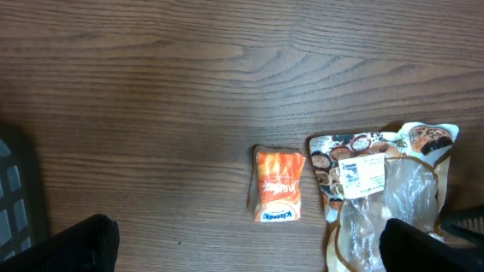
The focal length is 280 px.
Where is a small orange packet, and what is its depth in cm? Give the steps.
Position in the image: (278, 162)
Opposite edges: (272, 221), (279, 148)
Size in pixels = sqrt((279 - 272)**2 + (221 - 148)**2) = 73 px
Real size ~ 7.5 cm
Distance from the camera = focal length * real size / size in pixels = 280 * 7.5 / 73 = 28.8 cm
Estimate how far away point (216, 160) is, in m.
0.302
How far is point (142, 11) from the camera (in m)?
0.276
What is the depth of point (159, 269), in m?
0.316
